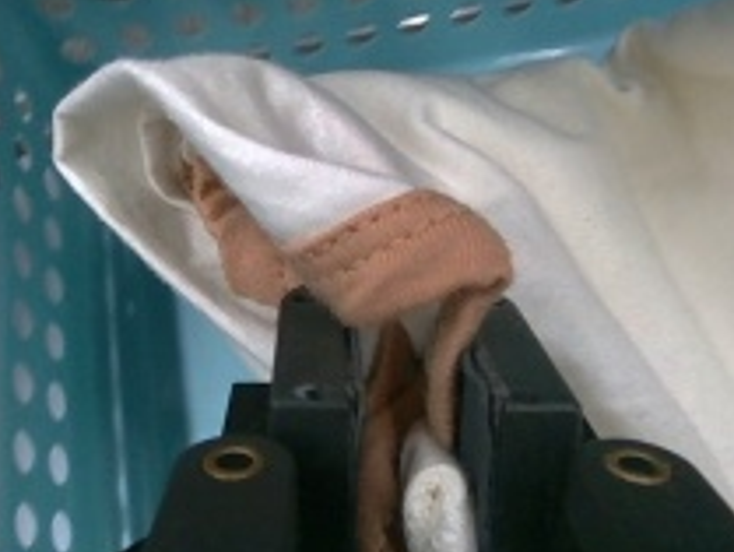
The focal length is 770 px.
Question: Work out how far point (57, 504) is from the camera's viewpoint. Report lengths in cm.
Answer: 16.4 cm

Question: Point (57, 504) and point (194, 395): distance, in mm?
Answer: 49 mm

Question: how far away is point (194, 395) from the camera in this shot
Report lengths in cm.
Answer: 20.4 cm

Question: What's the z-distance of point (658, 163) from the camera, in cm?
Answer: 21.8 cm

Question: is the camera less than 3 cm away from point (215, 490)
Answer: No

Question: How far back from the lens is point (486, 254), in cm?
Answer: 8.9 cm

